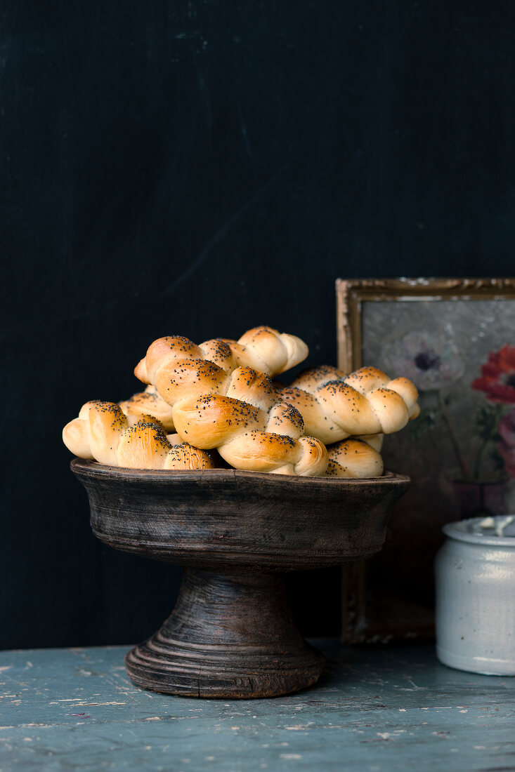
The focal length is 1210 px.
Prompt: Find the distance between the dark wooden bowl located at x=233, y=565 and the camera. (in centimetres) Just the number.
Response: 96.3

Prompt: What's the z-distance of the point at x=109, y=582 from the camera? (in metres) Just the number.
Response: 1.163

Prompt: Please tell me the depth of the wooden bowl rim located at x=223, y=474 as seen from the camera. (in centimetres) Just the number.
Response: 91.9

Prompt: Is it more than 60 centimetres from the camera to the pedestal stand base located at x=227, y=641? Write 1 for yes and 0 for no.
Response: 1

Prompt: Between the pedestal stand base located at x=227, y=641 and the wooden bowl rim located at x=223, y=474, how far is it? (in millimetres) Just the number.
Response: 163

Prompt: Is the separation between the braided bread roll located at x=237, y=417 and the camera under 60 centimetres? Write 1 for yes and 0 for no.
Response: 0

